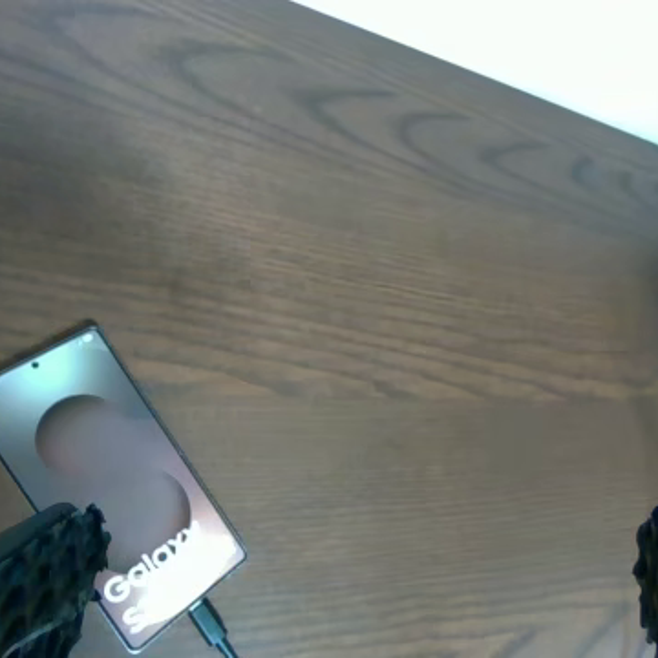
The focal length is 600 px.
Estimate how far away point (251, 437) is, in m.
0.38
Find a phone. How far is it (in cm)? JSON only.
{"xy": [84, 446], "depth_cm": 32.1}
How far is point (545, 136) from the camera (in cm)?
66.3
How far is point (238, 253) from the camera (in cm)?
41.6
